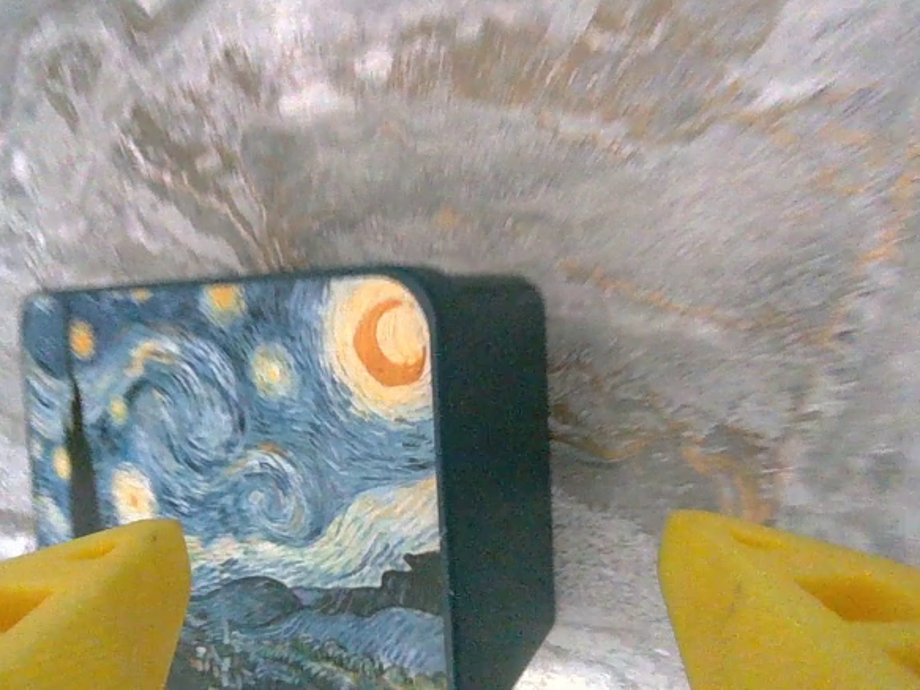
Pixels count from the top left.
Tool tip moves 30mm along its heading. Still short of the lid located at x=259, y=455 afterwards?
yep
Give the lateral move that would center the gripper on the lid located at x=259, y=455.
left 43mm
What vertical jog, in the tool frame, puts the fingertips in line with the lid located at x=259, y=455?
down 32mm
